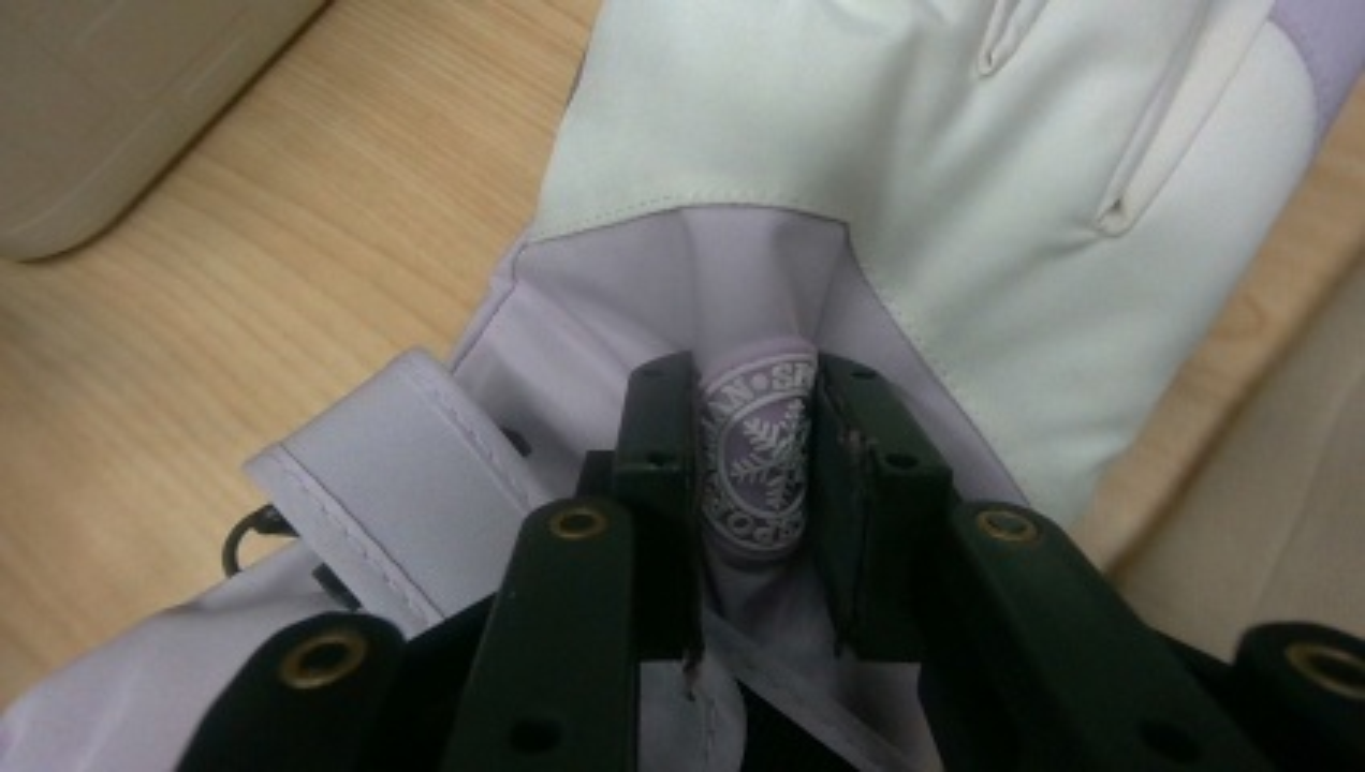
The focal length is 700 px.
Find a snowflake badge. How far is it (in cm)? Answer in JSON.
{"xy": [754, 400], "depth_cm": 9.5}
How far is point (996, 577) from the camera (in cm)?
6.2
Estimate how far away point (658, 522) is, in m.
0.07
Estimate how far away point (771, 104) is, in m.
0.09
